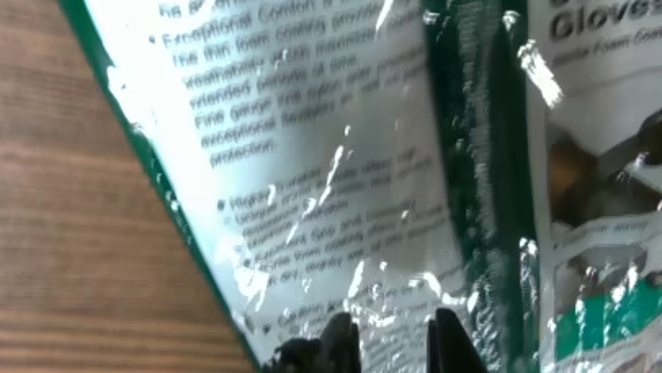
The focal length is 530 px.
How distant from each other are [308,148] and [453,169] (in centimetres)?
3.2

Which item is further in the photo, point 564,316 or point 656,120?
point 564,316

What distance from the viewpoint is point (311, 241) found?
0.367ft

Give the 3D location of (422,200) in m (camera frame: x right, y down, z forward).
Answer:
(0.020, 0.003, 0.113)

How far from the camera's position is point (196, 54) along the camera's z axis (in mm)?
90

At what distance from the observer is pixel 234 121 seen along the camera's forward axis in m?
0.097

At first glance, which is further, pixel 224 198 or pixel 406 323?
pixel 406 323

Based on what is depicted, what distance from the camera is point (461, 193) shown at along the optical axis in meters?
0.114

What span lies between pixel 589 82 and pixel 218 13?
7.6 centimetres

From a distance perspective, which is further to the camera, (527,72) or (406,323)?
(406,323)

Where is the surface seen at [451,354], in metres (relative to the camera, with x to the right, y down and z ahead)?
(0.017, 0.023, 0.073)

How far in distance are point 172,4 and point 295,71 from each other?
2.2 cm

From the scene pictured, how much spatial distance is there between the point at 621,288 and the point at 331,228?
0.086 meters

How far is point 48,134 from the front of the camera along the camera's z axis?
0.325 feet

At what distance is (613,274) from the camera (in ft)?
0.441

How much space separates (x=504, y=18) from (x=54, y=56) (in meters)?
0.079

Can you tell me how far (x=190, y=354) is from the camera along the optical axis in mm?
133

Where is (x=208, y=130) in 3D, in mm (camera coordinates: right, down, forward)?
(-21, -10, 97)

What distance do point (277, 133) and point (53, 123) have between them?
0.038m

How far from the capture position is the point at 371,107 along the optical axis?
10.1 cm

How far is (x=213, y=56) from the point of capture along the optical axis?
0.296 feet
